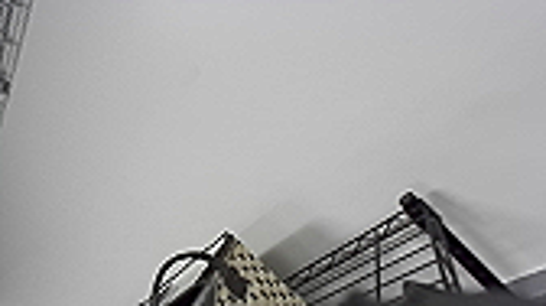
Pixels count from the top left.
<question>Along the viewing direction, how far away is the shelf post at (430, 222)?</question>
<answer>Roughly 37.4 cm from the viewpoint.</answer>
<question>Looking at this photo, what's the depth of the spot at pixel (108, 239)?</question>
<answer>Somewhere near 82.1 cm.</answer>
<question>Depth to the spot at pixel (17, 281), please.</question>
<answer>Roughly 114.0 cm from the viewpoint.</answer>
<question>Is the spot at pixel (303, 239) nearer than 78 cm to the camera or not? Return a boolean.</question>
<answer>True</answer>
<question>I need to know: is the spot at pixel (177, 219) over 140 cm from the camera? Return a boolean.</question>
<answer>False</answer>
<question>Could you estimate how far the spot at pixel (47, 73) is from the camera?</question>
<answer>Around 64.6 cm.</answer>
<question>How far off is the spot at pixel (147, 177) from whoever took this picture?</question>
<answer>It's 66.3 cm away.</answer>
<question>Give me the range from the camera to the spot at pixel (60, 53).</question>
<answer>It's 60.7 cm away.</answer>
